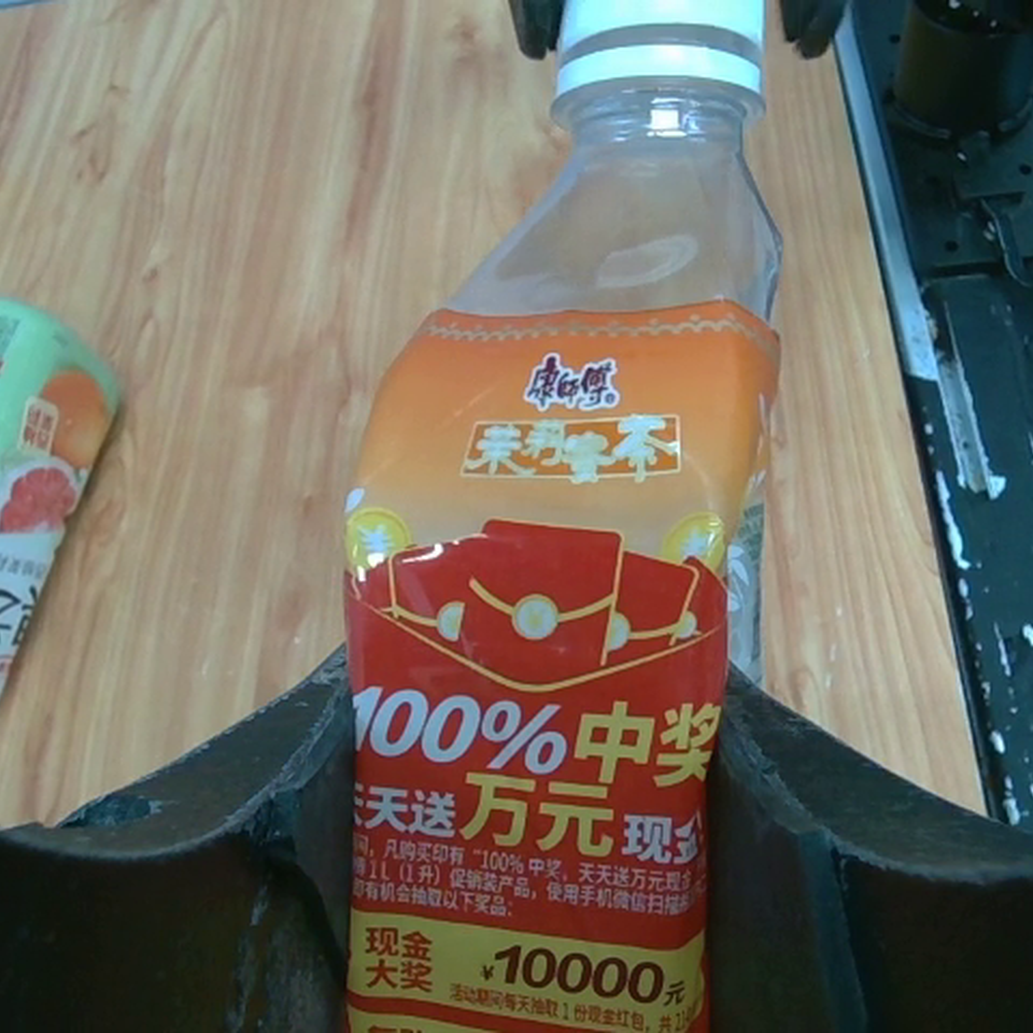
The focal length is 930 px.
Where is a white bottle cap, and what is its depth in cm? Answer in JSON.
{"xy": [681, 52], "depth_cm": 12.3}
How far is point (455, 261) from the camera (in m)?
0.46
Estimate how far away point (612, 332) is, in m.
0.11
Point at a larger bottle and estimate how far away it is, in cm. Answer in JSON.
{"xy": [554, 500], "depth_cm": 9.8}
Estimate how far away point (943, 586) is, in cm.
35.3
